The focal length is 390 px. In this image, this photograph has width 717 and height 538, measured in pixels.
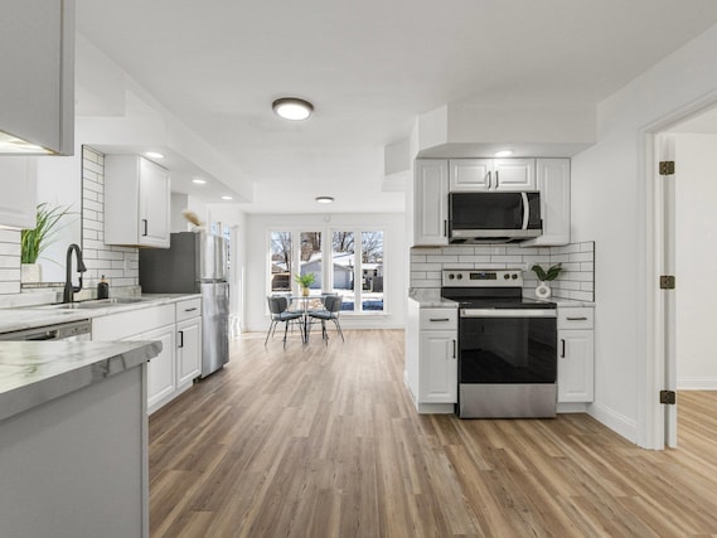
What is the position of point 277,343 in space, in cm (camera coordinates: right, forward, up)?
(-125, 611, -115)

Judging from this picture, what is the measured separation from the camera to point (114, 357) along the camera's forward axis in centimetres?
89

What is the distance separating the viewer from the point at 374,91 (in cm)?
266

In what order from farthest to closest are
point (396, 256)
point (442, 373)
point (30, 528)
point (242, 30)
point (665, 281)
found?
point (396, 256) → point (442, 373) → point (665, 281) → point (242, 30) → point (30, 528)

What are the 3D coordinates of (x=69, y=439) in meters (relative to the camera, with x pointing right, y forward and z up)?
(-0.58, 0.80, -0.34)

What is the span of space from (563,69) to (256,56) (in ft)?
6.13

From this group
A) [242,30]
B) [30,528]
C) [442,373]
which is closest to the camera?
[30,528]

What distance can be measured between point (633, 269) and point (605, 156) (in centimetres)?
88

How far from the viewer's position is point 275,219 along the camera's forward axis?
7.68m

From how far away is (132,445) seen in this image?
3.31 feet

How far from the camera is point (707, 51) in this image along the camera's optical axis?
2043mm

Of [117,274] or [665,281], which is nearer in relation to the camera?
[665,281]

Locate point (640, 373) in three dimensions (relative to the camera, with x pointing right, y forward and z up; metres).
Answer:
(1.81, 2.50, -0.67)

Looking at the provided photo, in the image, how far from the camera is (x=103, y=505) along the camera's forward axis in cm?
90

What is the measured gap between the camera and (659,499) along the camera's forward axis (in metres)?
1.90

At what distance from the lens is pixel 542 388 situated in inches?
117

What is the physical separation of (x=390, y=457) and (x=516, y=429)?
1.05 metres

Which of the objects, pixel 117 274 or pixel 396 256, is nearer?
pixel 117 274

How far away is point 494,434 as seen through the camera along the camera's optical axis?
8.87ft

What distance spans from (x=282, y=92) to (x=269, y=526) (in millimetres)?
2530

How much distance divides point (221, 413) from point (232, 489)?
1.13 metres

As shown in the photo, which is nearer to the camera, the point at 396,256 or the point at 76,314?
the point at 76,314

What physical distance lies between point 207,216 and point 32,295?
10.9 feet
